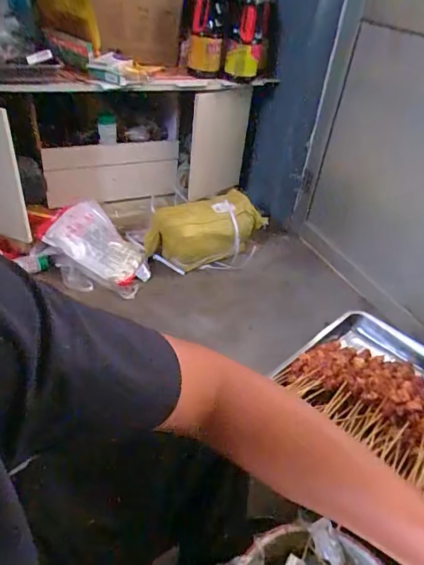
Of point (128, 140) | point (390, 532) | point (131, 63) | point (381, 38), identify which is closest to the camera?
point (390, 532)

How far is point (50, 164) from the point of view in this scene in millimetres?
1320

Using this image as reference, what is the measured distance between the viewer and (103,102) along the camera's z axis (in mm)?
1163

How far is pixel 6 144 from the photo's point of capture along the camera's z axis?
1.05 metres

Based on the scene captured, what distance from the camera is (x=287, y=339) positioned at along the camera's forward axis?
4.408 ft

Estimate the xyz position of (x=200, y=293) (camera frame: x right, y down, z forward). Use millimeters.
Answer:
(-39, 37, 1392)

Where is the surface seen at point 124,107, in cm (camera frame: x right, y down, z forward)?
(-25.0, -50.1, 118.7)

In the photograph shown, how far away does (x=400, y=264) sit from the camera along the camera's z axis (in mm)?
1410

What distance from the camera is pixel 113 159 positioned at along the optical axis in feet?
4.33

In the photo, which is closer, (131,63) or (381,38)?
(381,38)

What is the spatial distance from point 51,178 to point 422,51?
1.11 metres

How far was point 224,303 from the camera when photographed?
1.38m

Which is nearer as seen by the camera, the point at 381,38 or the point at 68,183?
the point at 381,38

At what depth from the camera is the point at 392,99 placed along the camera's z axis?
45.70 inches

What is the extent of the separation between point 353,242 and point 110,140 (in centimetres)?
89.2

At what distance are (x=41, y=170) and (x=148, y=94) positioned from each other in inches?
17.09

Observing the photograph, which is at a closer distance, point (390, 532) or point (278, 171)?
point (390, 532)

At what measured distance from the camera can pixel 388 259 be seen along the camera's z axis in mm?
1431

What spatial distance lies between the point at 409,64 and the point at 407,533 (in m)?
1.08

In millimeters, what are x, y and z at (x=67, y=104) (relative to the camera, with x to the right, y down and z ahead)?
(-408, -505, 1175)

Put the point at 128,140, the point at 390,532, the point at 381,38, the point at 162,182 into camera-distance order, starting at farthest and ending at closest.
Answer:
the point at 162,182
the point at 128,140
the point at 381,38
the point at 390,532

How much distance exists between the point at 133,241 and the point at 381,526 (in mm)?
1240

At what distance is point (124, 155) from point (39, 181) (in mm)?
291
